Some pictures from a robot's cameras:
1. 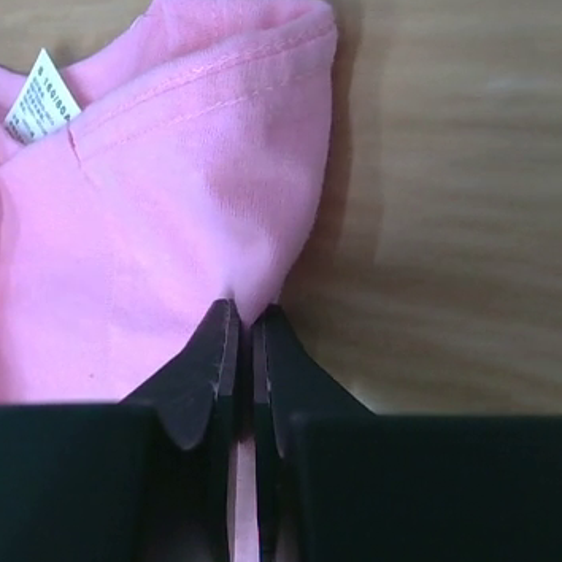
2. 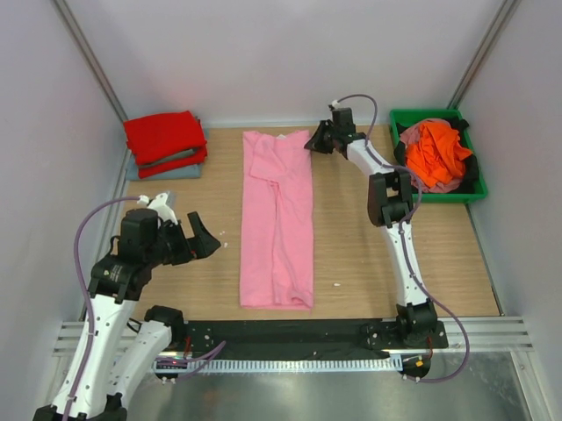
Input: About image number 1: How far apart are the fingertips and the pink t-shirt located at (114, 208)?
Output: Around 2 inches
